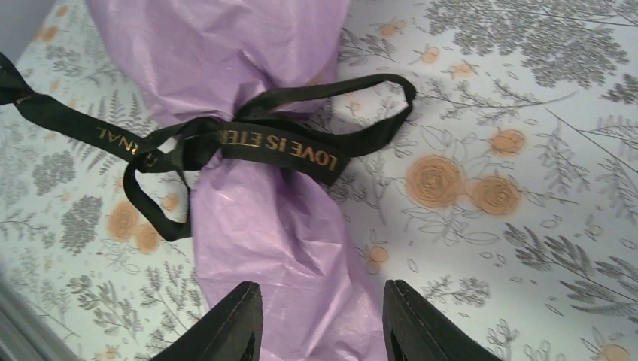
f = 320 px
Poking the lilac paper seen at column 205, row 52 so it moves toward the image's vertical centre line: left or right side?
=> left
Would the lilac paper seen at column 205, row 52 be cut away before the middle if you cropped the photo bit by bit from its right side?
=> no
